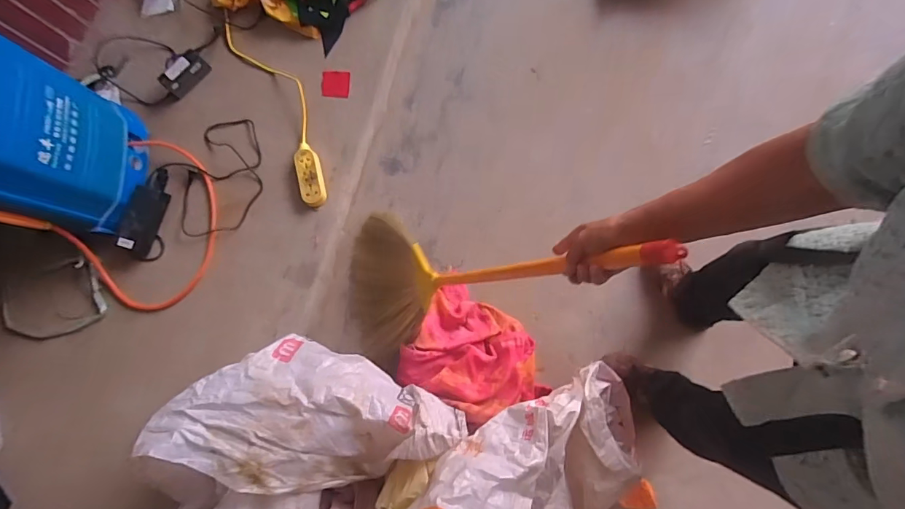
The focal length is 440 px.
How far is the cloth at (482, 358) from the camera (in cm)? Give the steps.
Opposite edges: (429, 309), (550, 391)
Actual size ≈ 36.2 cm
Apparent size = √((550 - 429)² + (391 - 309)²) = 146 px
Distance = focal length × actual size / apparent size = 440 × 36.2 / 146 = 109.1 cm
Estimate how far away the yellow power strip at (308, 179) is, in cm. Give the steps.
Opposite edges: (303, 142), (316, 208)
Actual size ≈ 18.1 cm
Apparent size = √((316 - 303)² + (208 - 142)²) = 67 px
Distance = focal length × actual size / apparent size = 440 × 18.1 / 67 = 118.9 cm
